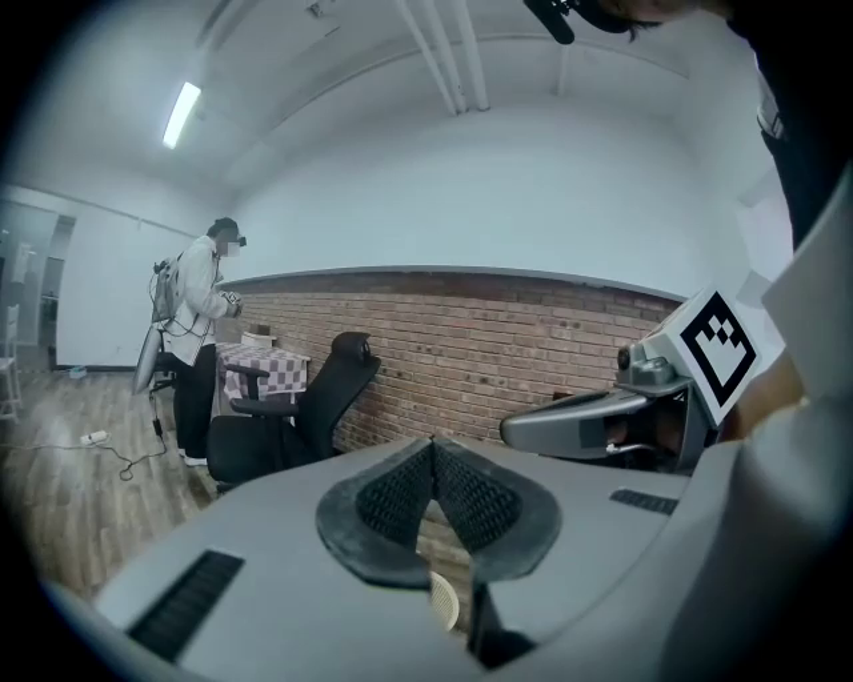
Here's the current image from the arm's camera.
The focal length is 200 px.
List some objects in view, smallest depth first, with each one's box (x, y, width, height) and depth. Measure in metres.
- black office chair: [208, 332, 173, 160], 0.585 m
- checkered tablecloth: [216, 342, 95, 58], 1.278 m

